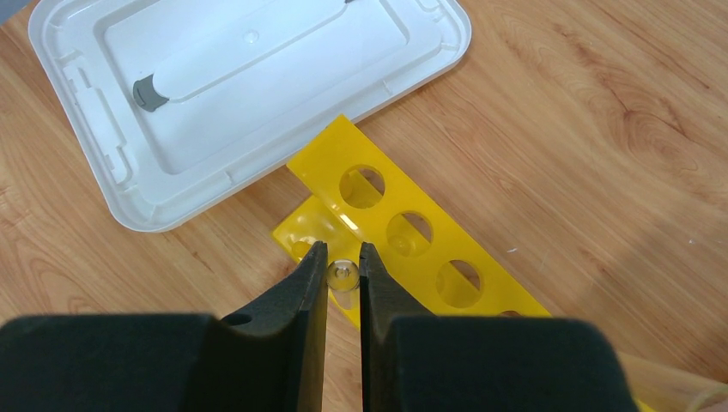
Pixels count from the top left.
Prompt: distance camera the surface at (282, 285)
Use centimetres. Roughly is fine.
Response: 10

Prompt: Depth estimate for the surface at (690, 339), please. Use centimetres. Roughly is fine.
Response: 24

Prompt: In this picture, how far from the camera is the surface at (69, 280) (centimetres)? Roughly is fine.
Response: 26

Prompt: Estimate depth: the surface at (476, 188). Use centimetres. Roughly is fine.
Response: 27

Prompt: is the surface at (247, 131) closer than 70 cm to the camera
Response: Yes.

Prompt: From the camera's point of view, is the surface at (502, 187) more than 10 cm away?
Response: Yes.

